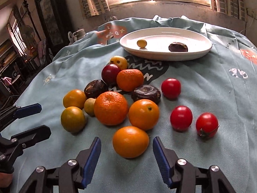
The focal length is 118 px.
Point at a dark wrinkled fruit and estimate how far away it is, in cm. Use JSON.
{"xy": [178, 47], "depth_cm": 22.1}
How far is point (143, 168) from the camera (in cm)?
11.7
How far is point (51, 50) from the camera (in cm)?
148.6
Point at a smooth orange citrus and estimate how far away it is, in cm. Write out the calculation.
Location: (130, 141)
Endpoints: (114, 134), (145, 150)
Size in the image = sqrt((145 - 114)^2 + (150 - 134)^2) = 35 px
Actual size: about 3.7 cm
Distance from the camera = focal length * actual size / size in the image = 118 * 3.7 / 35 = 12.5 cm
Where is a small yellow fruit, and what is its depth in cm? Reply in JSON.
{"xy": [142, 43], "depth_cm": 27.5}
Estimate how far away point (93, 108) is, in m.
0.152
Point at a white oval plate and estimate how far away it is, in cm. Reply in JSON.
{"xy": [196, 55], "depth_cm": 18.7}
